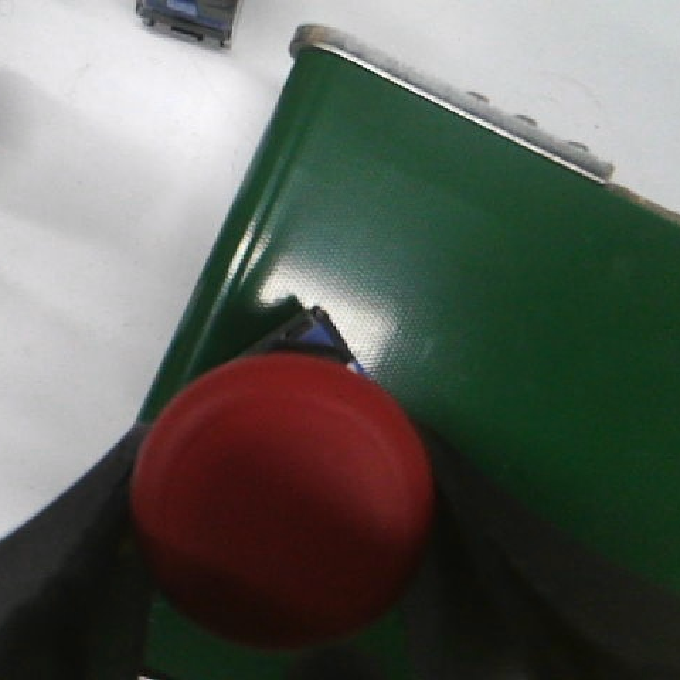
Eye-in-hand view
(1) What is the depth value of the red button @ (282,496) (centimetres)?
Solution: 9.4 cm
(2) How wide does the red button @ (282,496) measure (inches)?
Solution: 1.6 in
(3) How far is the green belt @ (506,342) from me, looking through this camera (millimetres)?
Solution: 168 mm
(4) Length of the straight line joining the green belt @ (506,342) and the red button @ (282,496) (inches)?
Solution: 3.7 in
